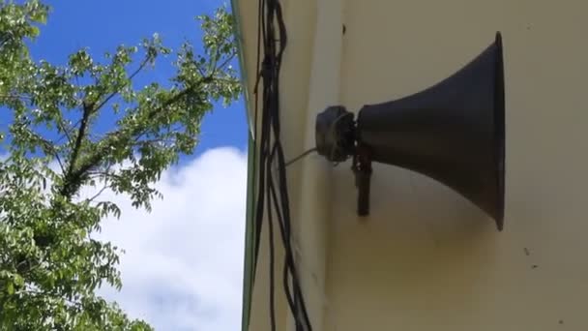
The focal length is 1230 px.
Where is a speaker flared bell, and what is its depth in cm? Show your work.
Location: (432, 134)
Endpoints: (316, 145), (504, 126)
Apparent size = sqrt((504 - 316)**2 + (145 - 126)**2) = 189 px
Physical size ~ 40.5 cm
Depth = focal length * physical size / apparent size = 1230 * 40.5 / 189 = 263.6 cm
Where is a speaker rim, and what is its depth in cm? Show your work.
Location: (500, 131)
Endpoints: (498, 32), (500, 229)
Apparent size = sqrt((500 - 498)**2 + (229 - 32)**2) = 197 px
Physical size ~ 41.4 cm
Depth = focal length * physical size / apparent size = 1230 * 41.4 / 197 = 258.5 cm
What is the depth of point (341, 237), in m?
2.88
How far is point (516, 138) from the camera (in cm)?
290.5
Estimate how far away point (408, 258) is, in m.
2.76
